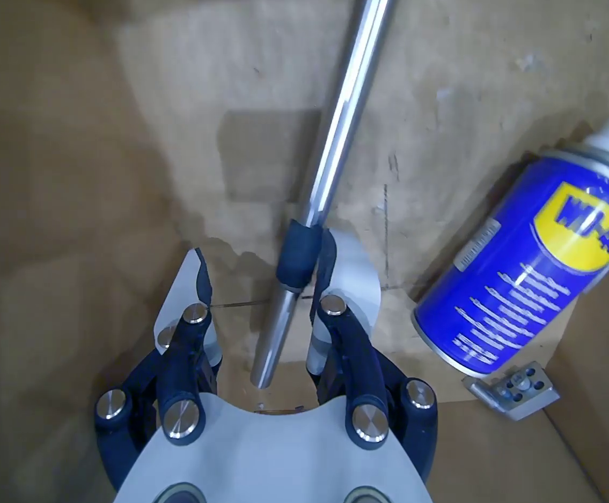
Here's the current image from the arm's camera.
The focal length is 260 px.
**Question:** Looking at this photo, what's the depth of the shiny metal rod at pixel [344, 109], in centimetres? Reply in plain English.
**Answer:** 11.3 centimeters.

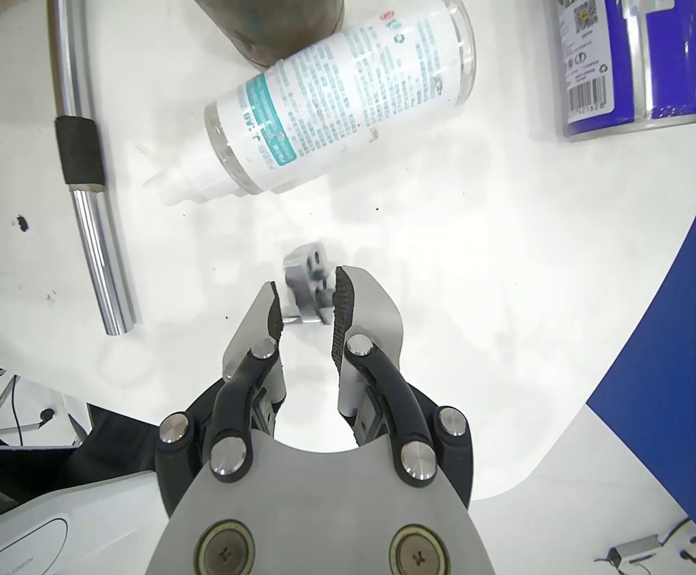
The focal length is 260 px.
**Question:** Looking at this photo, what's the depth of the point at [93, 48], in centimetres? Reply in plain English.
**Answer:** 12.1 centimeters.

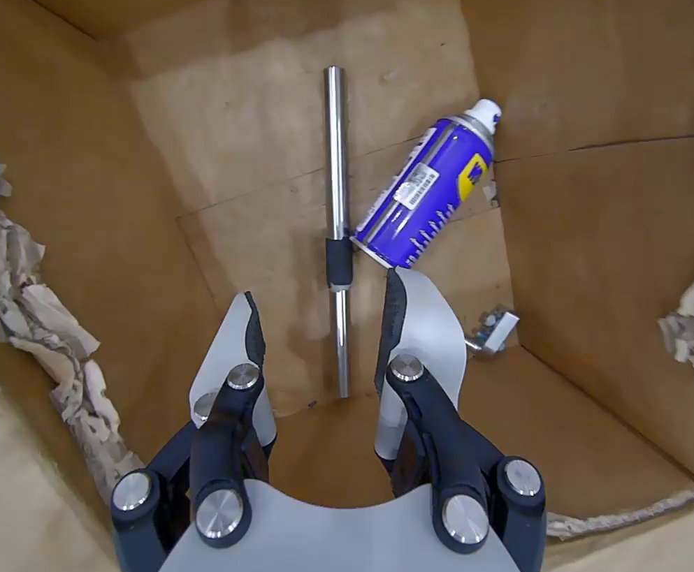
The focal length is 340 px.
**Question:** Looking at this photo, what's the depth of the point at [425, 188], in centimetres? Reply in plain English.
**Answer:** 19.5 centimeters.

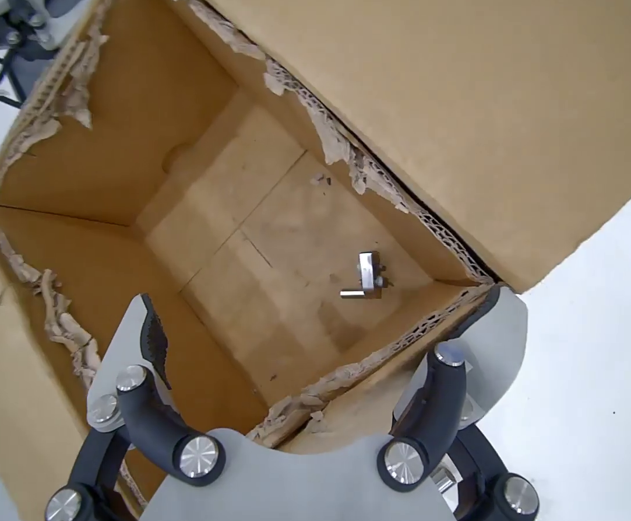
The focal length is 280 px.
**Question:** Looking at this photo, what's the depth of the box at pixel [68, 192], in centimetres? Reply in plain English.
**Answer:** 24.2 centimeters.

